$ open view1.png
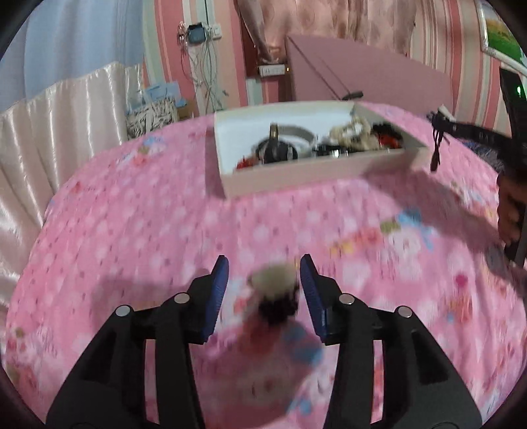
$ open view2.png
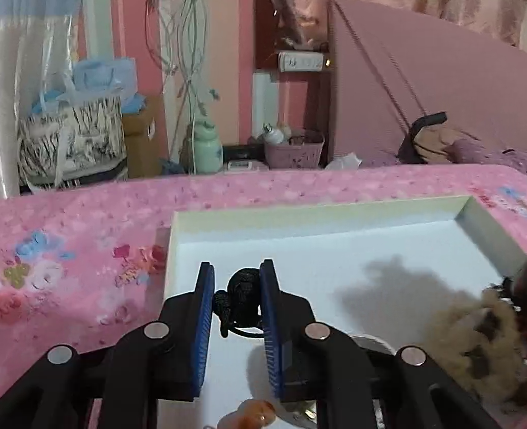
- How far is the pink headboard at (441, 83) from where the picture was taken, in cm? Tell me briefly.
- Somewhere near 97.5 centimeters.
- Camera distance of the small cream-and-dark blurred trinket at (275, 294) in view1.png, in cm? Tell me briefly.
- Close to 14.0 centimeters.
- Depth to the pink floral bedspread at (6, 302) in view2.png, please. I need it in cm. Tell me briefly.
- Maybe 18.8 centimeters.
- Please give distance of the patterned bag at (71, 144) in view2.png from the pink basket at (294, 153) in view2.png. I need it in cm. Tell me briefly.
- Around 68.2 centimeters.
